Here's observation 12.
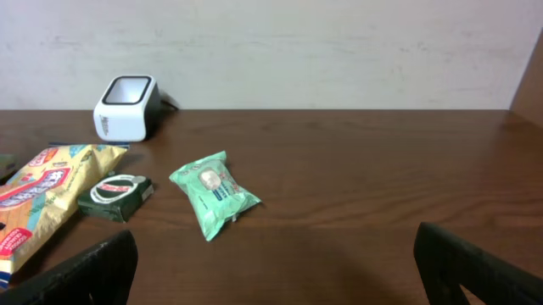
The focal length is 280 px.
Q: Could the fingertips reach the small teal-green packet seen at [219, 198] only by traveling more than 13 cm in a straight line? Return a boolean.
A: true
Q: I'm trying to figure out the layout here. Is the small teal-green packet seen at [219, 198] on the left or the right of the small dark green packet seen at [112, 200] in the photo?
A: right
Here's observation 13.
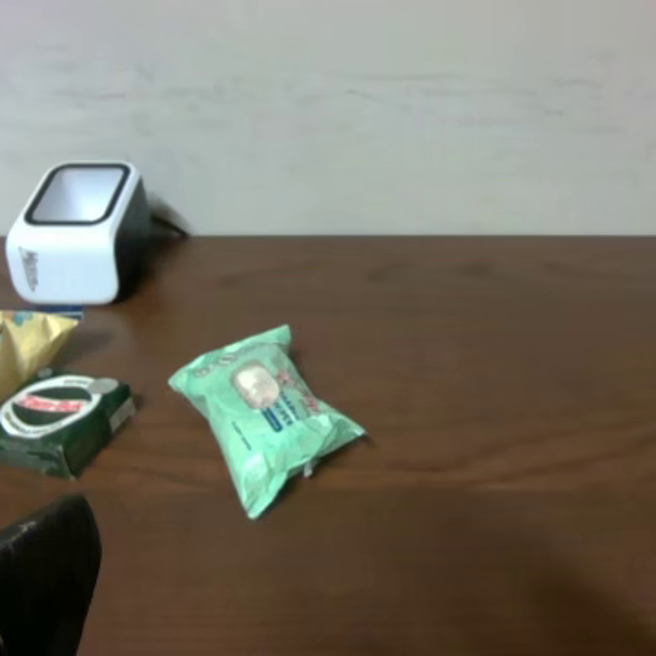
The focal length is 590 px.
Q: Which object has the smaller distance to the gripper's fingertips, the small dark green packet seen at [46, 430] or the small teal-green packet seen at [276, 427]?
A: small teal-green packet
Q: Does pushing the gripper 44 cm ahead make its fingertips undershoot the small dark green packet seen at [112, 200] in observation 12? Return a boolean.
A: false
